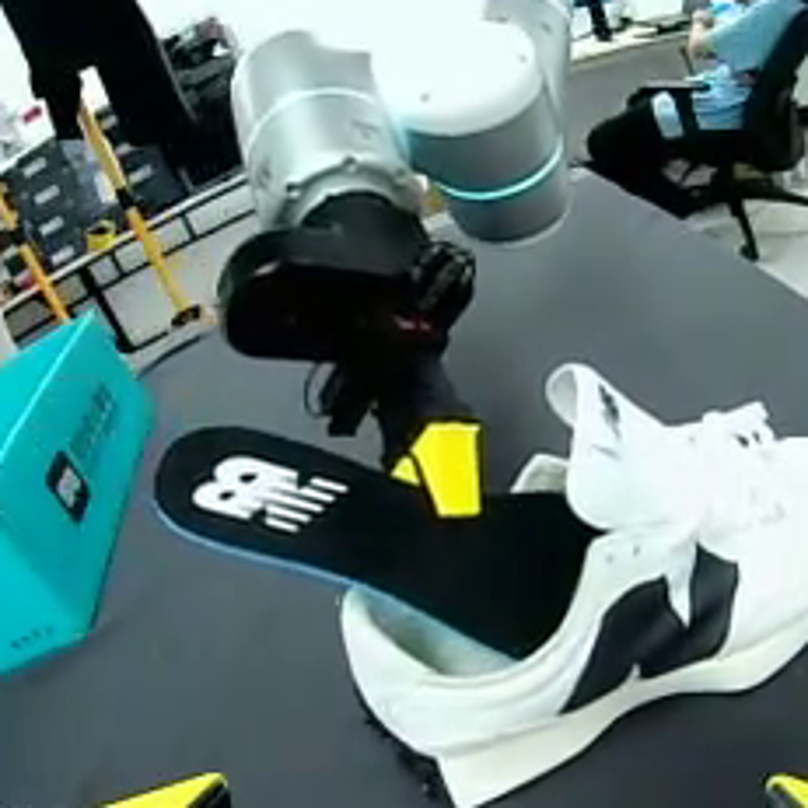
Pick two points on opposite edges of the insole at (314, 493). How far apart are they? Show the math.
Physical span ≈ 18.9 cm
Edge pixels: (175, 442), (572, 590)
Apparent span = √((572 - 175)² + (590 - 442)²) = 424 px
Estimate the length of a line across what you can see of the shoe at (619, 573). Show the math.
Physical span ≈ 24.0 cm
Edge pixels: (437, 769), (765, 419)
Apparent span = √((765 - 437)² + (769 - 419)²) = 480 px
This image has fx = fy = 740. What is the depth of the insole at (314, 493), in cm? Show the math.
Distance = focal length × physical span / apparent span = 740 × 18.9 / 424 = 33.0 cm
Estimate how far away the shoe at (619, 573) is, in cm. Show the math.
Distance = focal length × physical span / apparent span = 740 × 24.0 / 480 = 37.0 cm
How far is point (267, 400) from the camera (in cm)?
76.6
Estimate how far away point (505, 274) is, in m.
0.827
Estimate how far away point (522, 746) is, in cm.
34.3
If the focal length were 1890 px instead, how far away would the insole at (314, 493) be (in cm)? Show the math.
Distance = focal length × physical span / apparent span = 1890 × 18.9 / 424 = 84.2 cm
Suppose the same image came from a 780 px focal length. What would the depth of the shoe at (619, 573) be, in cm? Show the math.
Distance = focal length × physical span / apparent span = 780 × 24.0 / 480 = 39.0 cm
